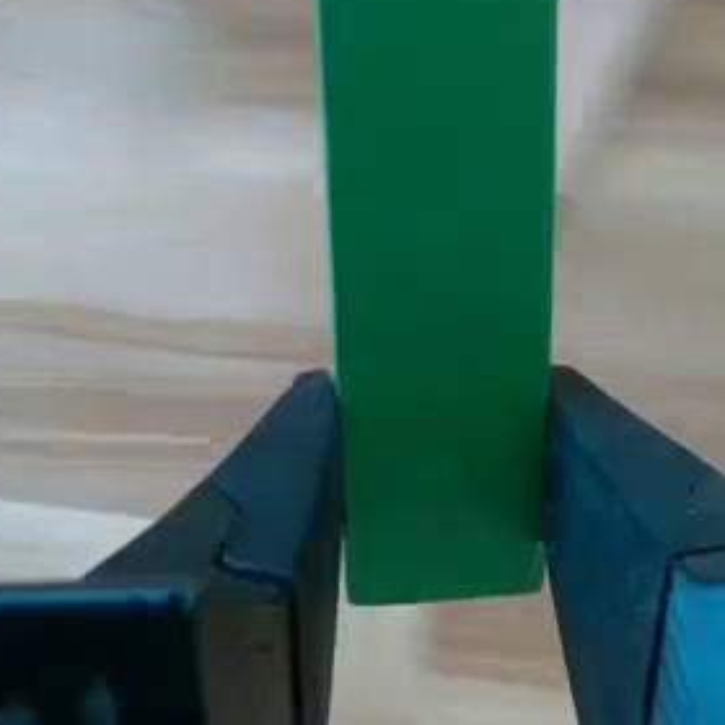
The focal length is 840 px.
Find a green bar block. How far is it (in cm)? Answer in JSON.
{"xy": [433, 27], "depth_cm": 8.5}
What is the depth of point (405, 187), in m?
0.09
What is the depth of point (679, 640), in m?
0.06
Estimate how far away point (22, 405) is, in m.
0.22
